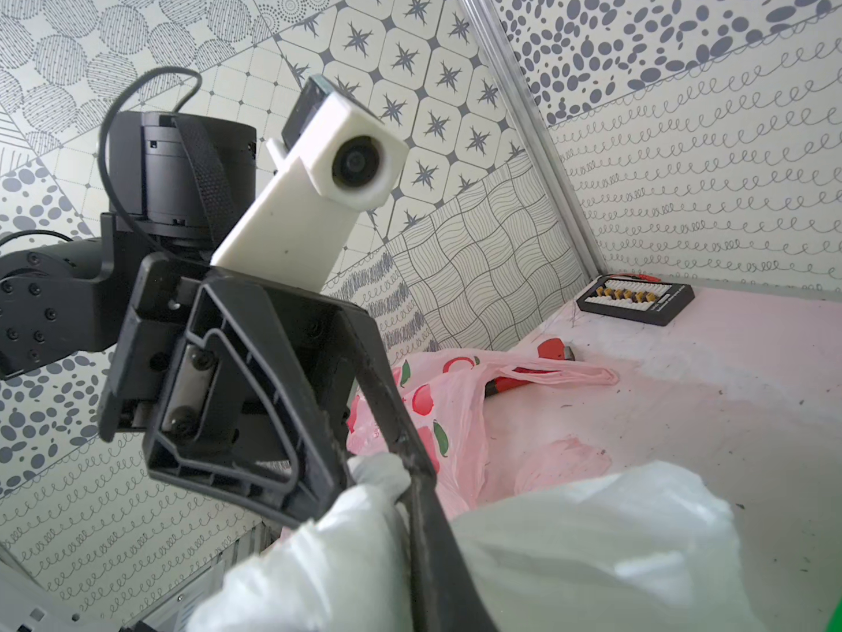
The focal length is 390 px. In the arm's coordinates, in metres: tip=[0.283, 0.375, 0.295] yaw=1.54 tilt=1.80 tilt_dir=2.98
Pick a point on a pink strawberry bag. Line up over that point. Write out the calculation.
Pink strawberry bag: at (443, 406)
Spot straight below the gripper: (389, 499)
Gap right in the image ≈ -0.019 m (as if seen from straight overhead; perspective puts the point's pixel right of the landing spot)
Gap up in the image ≈ 0.319 m
Image right, in the arm's axes = (cos(yaw), sin(yaw)) = (cos(1.54), sin(1.54)) = (0.031, 1.000)
Image up, in the arm's axes = (-sin(yaw), cos(yaw)) = (-1.000, 0.031)
Move = gap right × image right + gap up × image up = -0.019 × (0.031, 1.000) + 0.319 × (-1.000, 0.031) = (-0.320, -0.009) m
New position = tip + move = (0.283, 0.375) + (-0.320, -0.009) = (-0.037, 0.366) m
Distance to move = √((-0.320)² + (-0.009)²) = 0.320 m
Lined up to begin with (within 0.02 m)? 0.320 ≥ 0.02, so no
